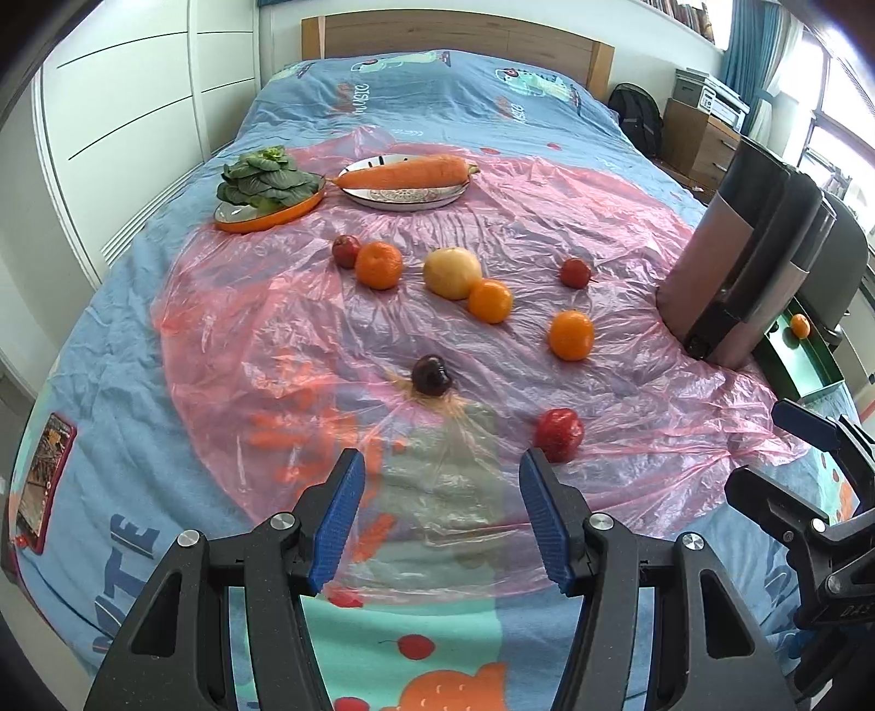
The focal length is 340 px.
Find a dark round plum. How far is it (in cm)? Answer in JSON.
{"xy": [431, 375], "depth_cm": 23.1}
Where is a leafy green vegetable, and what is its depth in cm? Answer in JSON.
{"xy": [263, 178], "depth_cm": 34.4}
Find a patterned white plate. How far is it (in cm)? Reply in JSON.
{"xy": [405, 200], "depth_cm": 40.0}
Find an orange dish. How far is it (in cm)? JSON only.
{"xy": [274, 216], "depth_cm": 35.1}
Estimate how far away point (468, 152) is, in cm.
50.2
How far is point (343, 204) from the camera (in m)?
0.40
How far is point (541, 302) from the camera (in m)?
0.30
